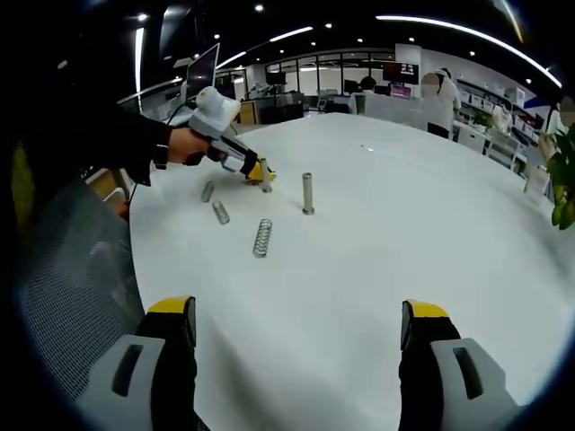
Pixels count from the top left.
Locate a spring with one point. It may not be in the frame, in which case answer NOT_FOUND.
(262, 237)
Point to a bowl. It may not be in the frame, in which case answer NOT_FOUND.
NOT_FOUND
